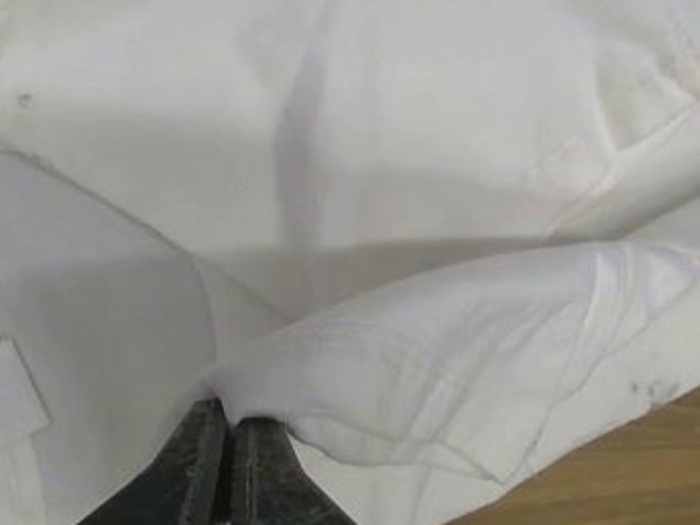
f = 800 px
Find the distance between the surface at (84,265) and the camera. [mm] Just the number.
248

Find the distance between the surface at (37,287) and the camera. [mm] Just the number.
245

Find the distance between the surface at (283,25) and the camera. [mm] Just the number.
253

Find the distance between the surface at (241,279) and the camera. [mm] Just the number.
260

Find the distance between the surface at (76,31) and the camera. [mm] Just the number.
233

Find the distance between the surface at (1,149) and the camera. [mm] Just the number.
235

